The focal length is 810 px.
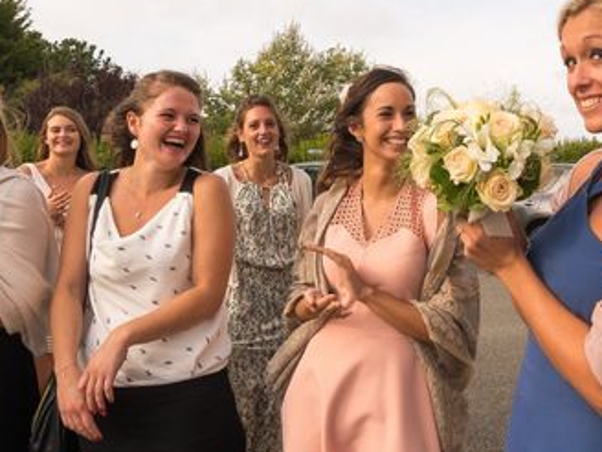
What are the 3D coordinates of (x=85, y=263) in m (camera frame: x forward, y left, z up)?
(2.74, 0.75, -0.13)

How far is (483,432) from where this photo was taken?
19.0ft

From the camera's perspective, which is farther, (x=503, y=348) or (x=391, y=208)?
(x=503, y=348)

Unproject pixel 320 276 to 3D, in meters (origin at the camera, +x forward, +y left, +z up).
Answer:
(2.84, -0.07, -0.18)

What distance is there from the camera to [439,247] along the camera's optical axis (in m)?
2.72

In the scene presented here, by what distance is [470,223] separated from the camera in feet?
6.13

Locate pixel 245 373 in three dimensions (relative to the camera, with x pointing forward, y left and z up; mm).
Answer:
(4187, 295, -773)

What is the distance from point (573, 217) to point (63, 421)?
1.65 m

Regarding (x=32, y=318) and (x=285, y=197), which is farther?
(x=285, y=197)

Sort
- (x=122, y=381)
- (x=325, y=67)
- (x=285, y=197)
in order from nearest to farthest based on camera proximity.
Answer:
(x=122, y=381) < (x=285, y=197) < (x=325, y=67)

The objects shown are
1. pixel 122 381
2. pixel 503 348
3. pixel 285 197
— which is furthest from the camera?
pixel 503 348

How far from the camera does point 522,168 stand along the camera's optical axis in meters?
1.85

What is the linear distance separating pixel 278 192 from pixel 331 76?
41.4 m

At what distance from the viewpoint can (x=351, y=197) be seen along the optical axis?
3.08 meters

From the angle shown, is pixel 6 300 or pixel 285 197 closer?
pixel 6 300

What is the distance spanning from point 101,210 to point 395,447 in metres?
1.25

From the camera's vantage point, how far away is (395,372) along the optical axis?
8.74 ft

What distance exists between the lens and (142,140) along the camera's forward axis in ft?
8.92

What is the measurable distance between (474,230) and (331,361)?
3.34 ft

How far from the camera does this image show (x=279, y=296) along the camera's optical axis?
13.9 feet

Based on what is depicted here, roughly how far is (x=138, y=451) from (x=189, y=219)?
0.77m

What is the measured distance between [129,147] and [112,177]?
0.29 m

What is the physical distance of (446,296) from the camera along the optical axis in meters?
2.69
